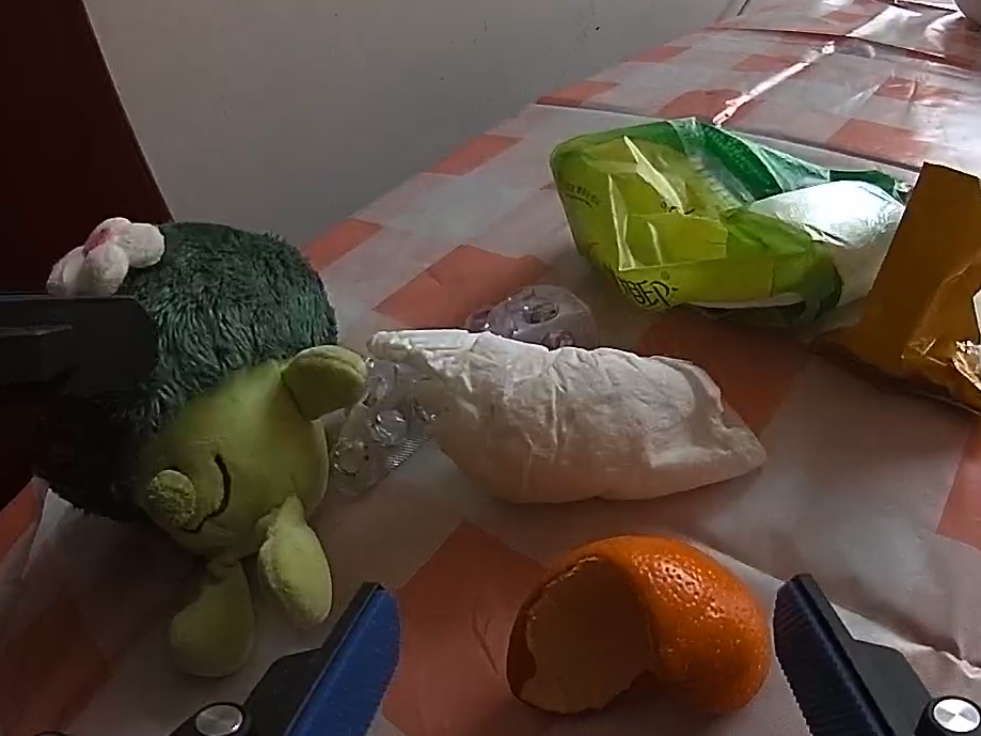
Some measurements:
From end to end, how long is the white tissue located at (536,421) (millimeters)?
Around 87 millimeters long.
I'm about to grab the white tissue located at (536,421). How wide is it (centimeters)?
3.9 centimeters wide.
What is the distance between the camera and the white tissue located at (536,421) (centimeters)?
Somewhere near 15.8 centimeters.
